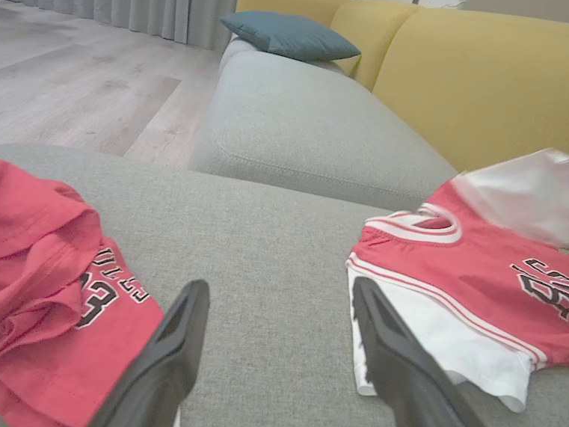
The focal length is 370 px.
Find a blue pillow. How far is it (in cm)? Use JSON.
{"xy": [289, 35], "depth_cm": 148.8}
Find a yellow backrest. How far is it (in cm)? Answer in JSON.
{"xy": [508, 86], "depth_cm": 75.8}
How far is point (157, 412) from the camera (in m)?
0.069
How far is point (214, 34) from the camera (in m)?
3.214
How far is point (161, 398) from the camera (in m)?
0.072
